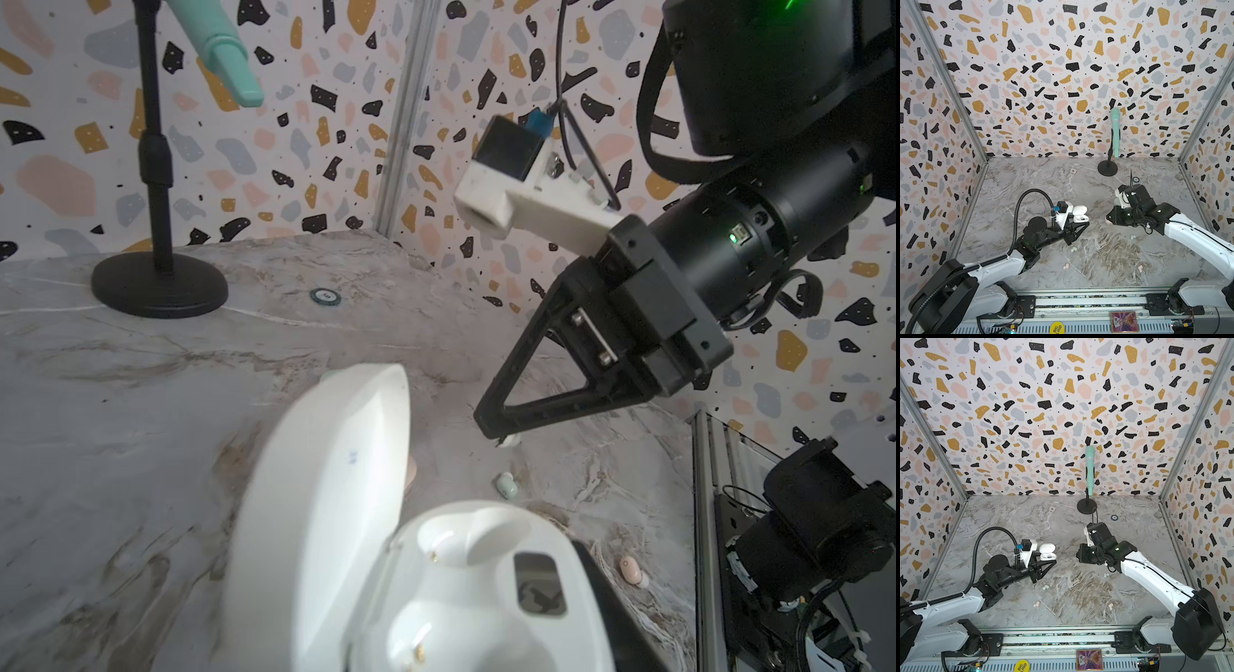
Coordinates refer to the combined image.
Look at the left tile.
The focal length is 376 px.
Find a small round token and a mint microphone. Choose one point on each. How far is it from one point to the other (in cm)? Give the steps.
Small round token: pixel (325, 297), depth ≈ 52.0 cm
Mint microphone: pixel (224, 58), depth ≈ 26.7 cm
Gap across the image ≈ 12.9 cm
Depth gap = 52.0 - 26.7 = 25.3 cm
Total distance = sqrt(gap across the image^2 + depth gap^2) = sqrt(12.9^2 + 25.3^2) = 28.4 cm
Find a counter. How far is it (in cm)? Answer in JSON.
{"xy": [97, 407], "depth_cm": 28.9}
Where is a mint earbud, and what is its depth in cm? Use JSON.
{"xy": [506, 485], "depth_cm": 36.1}
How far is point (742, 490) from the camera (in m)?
0.52
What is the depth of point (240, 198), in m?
0.56
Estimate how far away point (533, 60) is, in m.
0.63
